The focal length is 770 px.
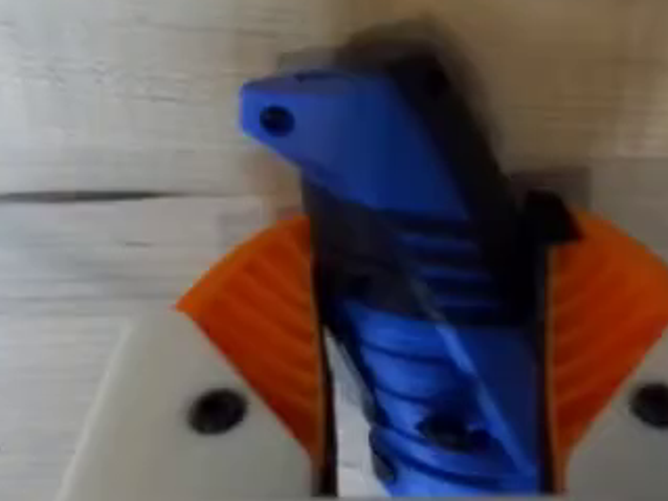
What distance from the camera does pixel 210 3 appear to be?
0.178 metres

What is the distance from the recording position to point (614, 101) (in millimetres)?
185

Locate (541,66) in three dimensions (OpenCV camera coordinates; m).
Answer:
(0.051, -0.045, 0.181)

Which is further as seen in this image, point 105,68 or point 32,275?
point 32,275

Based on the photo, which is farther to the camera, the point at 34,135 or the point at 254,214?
the point at 254,214

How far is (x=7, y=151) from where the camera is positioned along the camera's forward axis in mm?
195

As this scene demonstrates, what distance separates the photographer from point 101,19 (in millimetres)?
180

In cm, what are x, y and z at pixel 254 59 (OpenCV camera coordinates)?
(-1.9, -4.5, 18.3)

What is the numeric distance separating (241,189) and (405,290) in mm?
58

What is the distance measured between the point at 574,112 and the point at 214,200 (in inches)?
3.75

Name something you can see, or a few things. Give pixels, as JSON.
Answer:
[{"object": "screwdriver", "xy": [367, 145]}]

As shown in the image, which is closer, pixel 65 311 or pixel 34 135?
pixel 34 135

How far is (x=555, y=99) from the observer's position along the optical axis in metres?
0.185

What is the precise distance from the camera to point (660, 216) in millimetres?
201

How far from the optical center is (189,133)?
19.1 centimetres

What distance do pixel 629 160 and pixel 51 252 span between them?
153 mm

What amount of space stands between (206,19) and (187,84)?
0.016 m

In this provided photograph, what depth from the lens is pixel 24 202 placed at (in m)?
0.201
